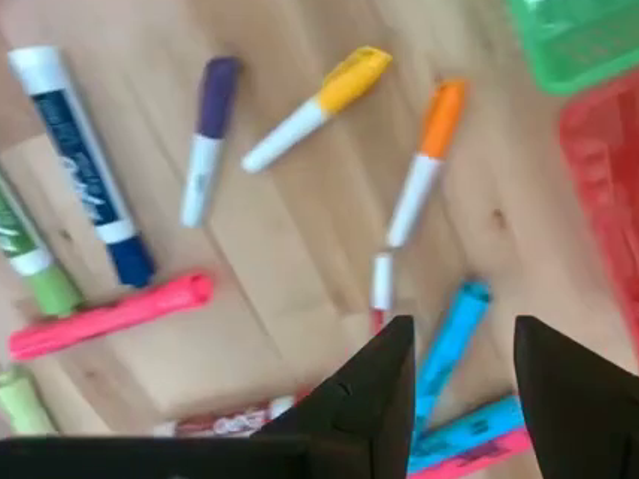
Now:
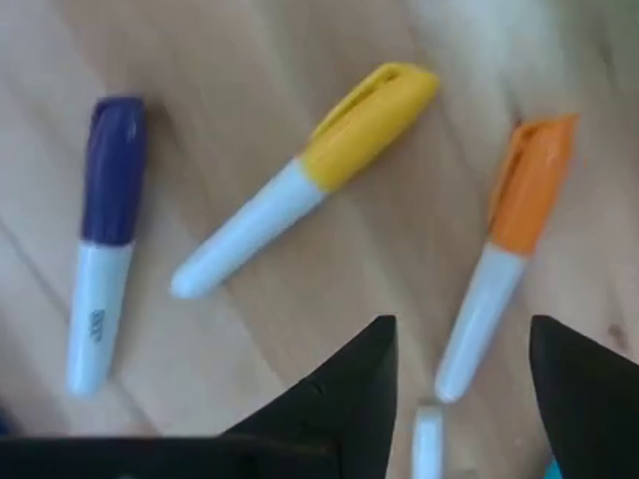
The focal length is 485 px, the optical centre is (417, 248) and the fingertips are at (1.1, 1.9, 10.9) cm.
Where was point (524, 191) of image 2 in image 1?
[438, 123]
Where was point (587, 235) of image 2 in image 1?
[479, 151]
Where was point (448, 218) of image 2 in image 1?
[397, 136]
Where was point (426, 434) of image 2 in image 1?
[381, 269]
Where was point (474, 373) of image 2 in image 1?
[412, 230]
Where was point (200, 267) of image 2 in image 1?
[259, 153]
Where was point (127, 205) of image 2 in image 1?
[223, 115]
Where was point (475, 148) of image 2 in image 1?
[413, 97]
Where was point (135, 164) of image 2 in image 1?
[225, 93]
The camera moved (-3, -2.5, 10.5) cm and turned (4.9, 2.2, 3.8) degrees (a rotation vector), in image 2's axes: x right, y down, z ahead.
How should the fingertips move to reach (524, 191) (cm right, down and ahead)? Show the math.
Same point in image 1: (438, 123)
Lens distortion: small
Corrected for the turn = (438, 123) rotated by (-4.9, -2.2, -3.8) degrees = (412, 166)
Disparity in x = 412 - 524 = -112 px
Pixels from centre = 412 - 417 = -5 px
Depth = (focal length · move right - pixels from centre · move ahead) / disparity = (485 · (-3) - (-5) · 10.5) / (-112) = (-1455 - (-52.5)) / (-112) = -1402.5 / (-112) = 12.5 cm
Right of the camera = (x - centre x) · depth / focal length = (524 - 417) · 12.5 / 485 = 2.8 cm
Down from the camera = (y - centre y) · depth / focal length = (191 - 248) · 12.5 / 485 = -1.5 cm
Offset = (right, down, depth) - fingertips = (2.8, -1.5, 12.5) - (1.1, 1.9, 10.9) = (1.7, -3.4, 1.6) cm
Between the fingers? no
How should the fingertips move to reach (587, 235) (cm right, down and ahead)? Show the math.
Same point in image 1: (479, 151)
Lens distortion: small
Corrected for the turn = (479, 151) rotated by (-4.9, -2.2, -3.8) degrees = (454, 191)
Disparity in x = 454 - 587 = -133 px
Pixels from centre = 454 - 417 = 37 px
Depth = (focal length · move right - pixels from centre · move ahead) / disparity = (485 · (-3) - 37 · 10.5) / (-133) = (-1455 - 388.5) / (-133) = -1843.5 / (-133) = 13.9 cm
Right of the camera = (x - centre x) · depth / focal length = (587 - 417) · 13.9 / 485 = 4.9 cm
Down from the camera = (y - centre y) · depth / focal length = (235 - 248) · 13.9 / 485 = -0.4 cm
Offset = (right, down, depth) - fingertips = (4.9, -0.4, 13.9) - (1.1, 1.9, 10.9) = (3.8, -2.3, 3.0) cm
Between the fingers? no
